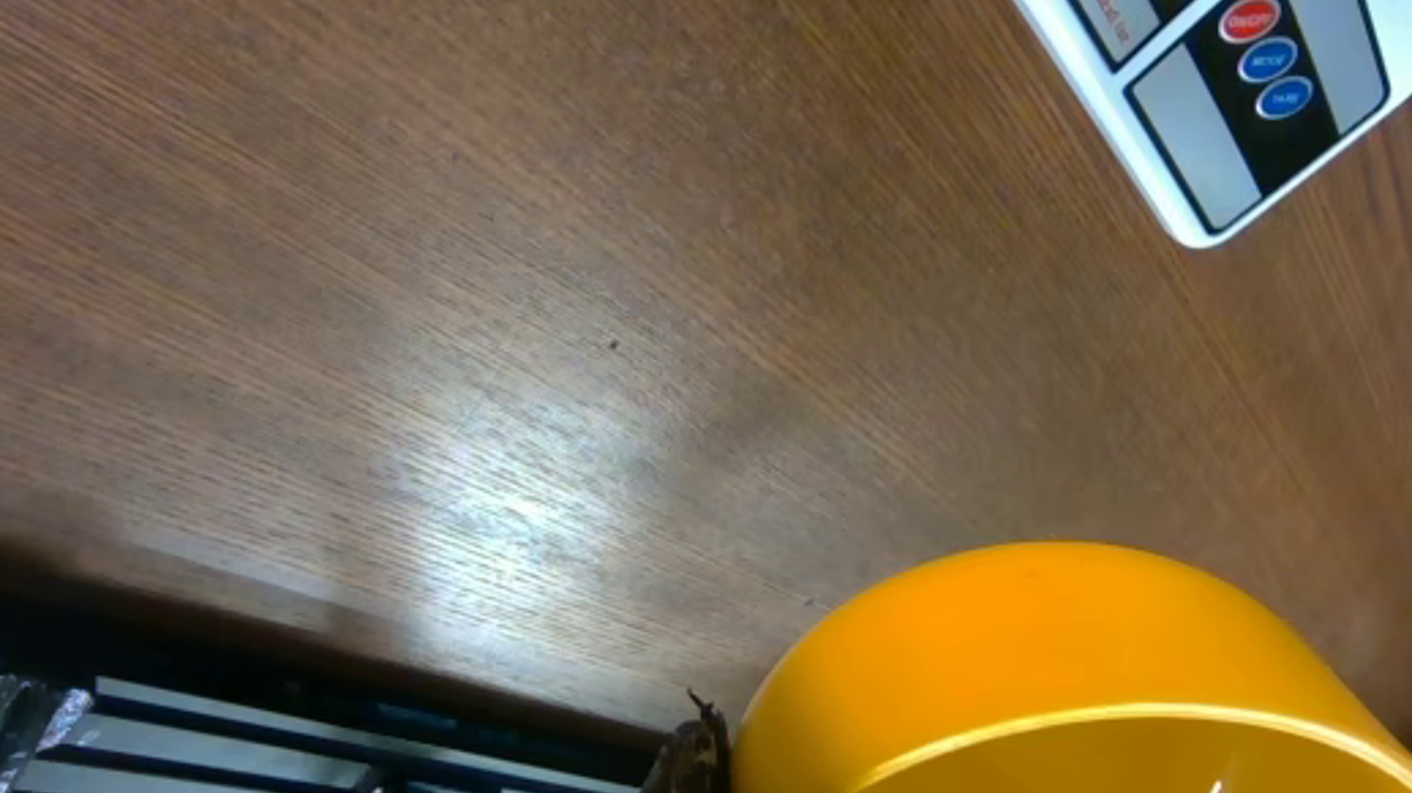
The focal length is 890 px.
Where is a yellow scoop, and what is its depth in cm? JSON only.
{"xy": [1105, 769], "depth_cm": 10.2}
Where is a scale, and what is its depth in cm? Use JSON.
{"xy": [1238, 66], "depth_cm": 22.0}
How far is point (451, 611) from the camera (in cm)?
26.5
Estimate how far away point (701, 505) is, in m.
0.27
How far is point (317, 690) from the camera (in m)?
0.26
